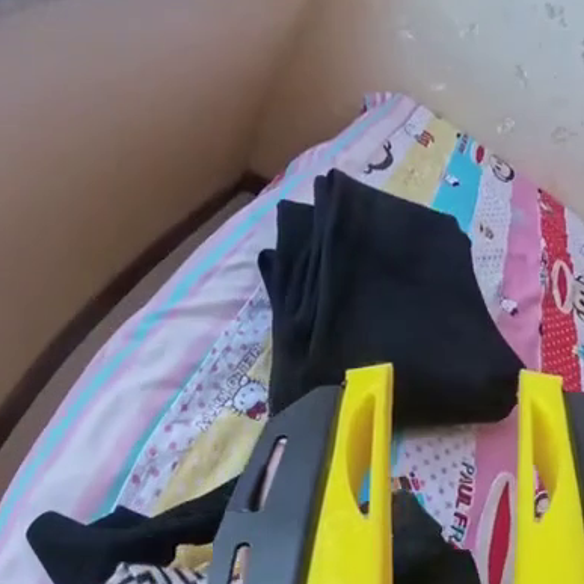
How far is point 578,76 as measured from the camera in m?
1.517

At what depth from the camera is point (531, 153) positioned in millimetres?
1809

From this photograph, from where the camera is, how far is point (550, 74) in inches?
62.38

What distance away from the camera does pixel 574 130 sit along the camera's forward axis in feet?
5.409

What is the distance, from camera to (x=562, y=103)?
5.311ft

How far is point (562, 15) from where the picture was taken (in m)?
1.421

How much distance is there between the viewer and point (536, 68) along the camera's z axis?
1.601 m

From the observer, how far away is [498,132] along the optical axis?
183.9 cm

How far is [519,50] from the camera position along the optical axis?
5.233 feet
